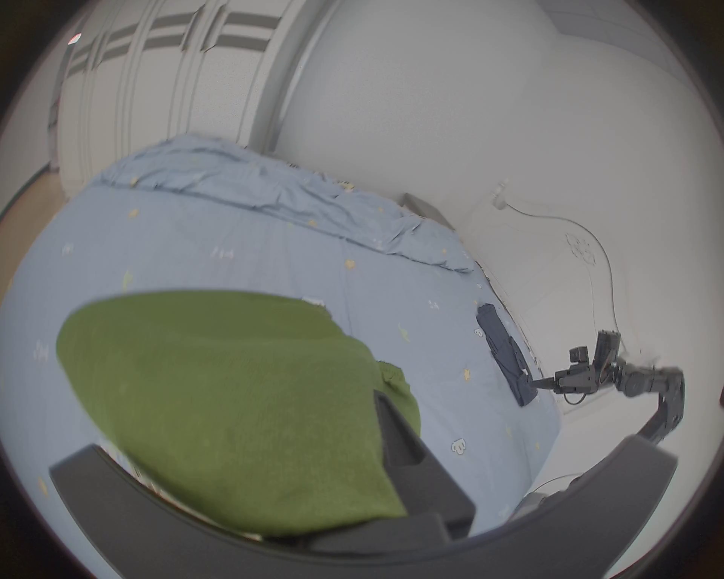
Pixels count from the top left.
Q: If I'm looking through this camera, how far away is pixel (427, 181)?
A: 1.591 m
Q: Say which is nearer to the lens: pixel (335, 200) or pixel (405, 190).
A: Pixel (335, 200)
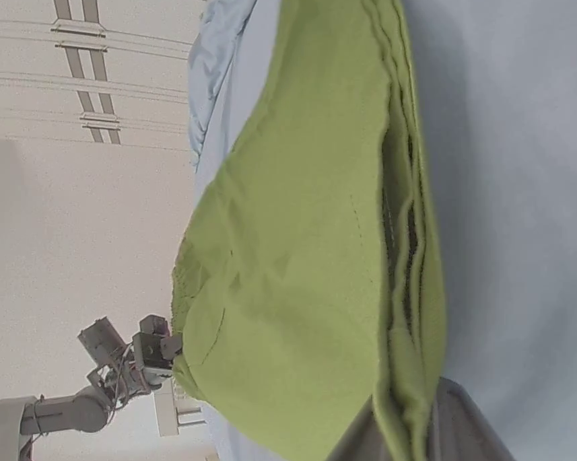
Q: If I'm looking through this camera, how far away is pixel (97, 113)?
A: 2.047 m
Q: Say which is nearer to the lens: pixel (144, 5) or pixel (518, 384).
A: Pixel (518, 384)
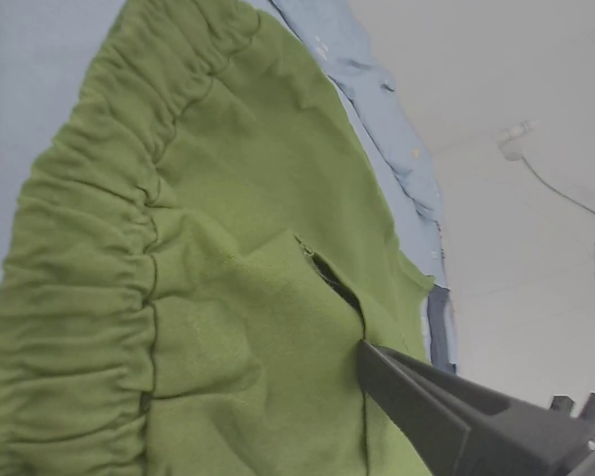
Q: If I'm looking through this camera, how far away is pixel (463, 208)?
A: 1.149 m
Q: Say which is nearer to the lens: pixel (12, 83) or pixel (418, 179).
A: Pixel (12, 83)
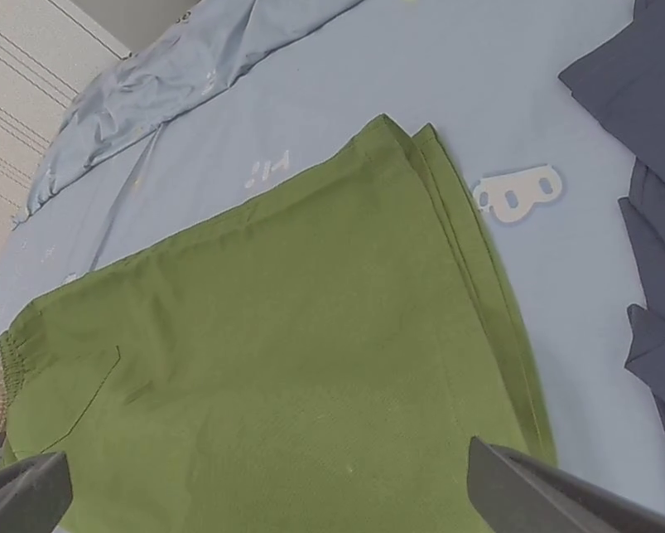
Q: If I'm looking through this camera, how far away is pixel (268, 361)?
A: 0.250 m
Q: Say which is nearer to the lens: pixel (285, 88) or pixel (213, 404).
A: Pixel (213, 404)
